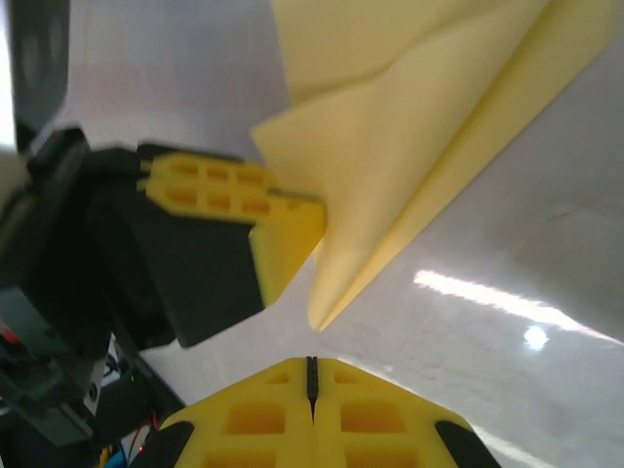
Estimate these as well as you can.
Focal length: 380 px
<question>I'd like the distance from the camera to the point at (279,191). (Unit: inches) Tell me briefly.</question>
<answer>Roughly 5.6 inches from the viewpoint.</answer>
<question>The point at (604,246) from the point at (338,258), distance? (Unit: inches) Tell me briefly.</question>
<answer>Straight line: 3.0 inches.</answer>
<question>depth of the point at (338,258)
(Unit: inches) Tell me briefly.</question>
<answer>Roughly 5.4 inches from the viewpoint.</answer>
<question>So which is further, the point at (179,249) or the point at (544,110)? Answer in a sentence.</question>
<answer>It would be the point at (179,249).</answer>
<question>At what distance from the camera does the point at (528,76) appear? (Unit: inches) Tell me briefly.</question>
<answer>About 3.5 inches.</answer>
<question>In three-dimensional space, how far apart are the point at (179,249) and the point at (232,68)? (Unit: inches) Tell me briefly.</question>
<answer>Around 3.9 inches.</answer>
